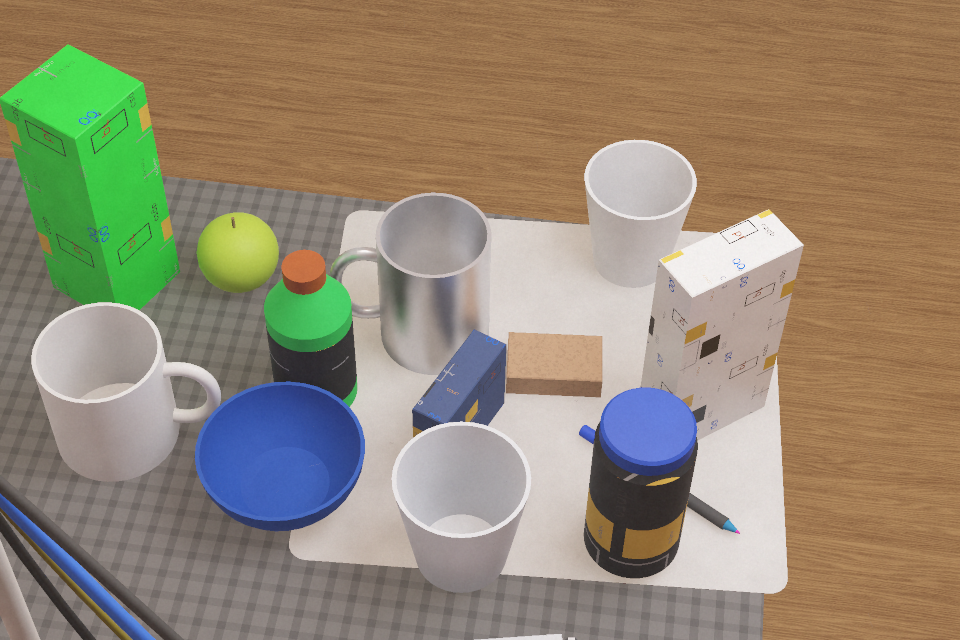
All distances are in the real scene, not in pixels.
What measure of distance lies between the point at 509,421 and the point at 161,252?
302 mm

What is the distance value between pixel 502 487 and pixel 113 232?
0.345 metres

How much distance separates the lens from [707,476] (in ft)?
3.903

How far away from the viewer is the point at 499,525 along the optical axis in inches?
41.43

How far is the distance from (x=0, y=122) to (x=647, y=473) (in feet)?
5.383

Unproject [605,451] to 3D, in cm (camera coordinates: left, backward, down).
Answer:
(-8.0, -104.5, 8.4)

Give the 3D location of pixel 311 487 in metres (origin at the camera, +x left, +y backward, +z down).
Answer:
(0.120, -1.175, 0.120)

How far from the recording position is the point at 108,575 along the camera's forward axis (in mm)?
714

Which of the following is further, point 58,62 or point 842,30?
point 842,30

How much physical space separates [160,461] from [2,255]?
9.88 inches

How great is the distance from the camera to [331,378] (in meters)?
1.182

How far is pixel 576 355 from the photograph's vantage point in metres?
1.232

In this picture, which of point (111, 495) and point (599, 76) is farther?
point (599, 76)

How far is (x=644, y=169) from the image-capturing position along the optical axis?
1.293 metres

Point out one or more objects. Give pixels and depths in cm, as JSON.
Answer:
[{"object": "box", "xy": [554, 364], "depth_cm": 122.7}, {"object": "jar", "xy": [640, 482], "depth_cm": 104.0}]

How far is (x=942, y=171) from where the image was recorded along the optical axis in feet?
7.766

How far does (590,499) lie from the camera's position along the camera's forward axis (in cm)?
110.0
